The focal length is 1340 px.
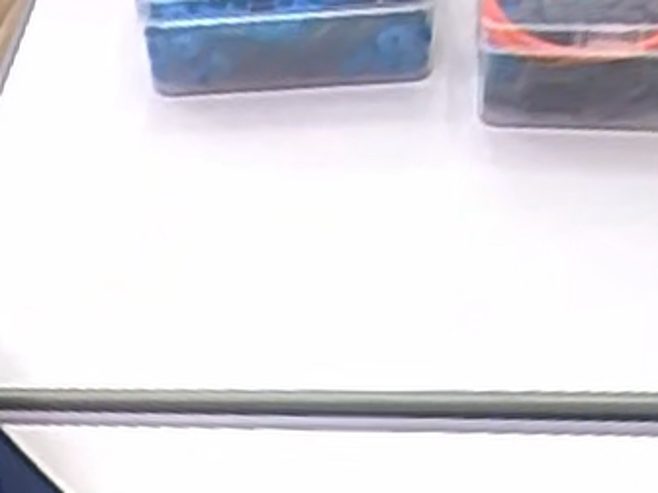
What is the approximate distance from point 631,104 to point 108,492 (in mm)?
190

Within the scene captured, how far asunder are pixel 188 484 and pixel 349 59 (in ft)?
0.499

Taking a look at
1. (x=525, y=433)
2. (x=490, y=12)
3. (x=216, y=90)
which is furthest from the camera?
(x=216, y=90)

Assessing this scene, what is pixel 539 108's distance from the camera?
15.86 inches

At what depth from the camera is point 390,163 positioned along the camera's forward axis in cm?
39.7

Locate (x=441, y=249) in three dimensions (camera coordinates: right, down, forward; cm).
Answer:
(3.5, 0.1, 42.8)

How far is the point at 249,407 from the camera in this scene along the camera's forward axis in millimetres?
320

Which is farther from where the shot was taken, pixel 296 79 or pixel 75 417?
pixel 296 79

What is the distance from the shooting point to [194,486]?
328 mm

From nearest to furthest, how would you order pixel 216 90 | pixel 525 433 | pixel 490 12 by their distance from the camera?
pixel 525 433
pixel 490 12
pixel 216 90

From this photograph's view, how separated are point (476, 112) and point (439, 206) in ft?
0.100

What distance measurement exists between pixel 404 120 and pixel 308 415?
12.0cm

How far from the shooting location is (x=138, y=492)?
1.084 ft

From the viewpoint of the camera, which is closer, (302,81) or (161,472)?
(161,472)

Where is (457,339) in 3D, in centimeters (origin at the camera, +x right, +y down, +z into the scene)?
(4.3, 3.1, 45.7)

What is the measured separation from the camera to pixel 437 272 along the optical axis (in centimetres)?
43.9

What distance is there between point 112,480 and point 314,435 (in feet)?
0.171

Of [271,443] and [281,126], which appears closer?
[271,443]

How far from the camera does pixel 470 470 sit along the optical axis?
1.057 ft

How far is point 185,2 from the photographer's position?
15.74 inches

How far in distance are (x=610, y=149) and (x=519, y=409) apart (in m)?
0.112

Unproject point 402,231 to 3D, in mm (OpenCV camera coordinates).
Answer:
(23, -5, 428)

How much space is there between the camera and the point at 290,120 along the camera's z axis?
416 mm
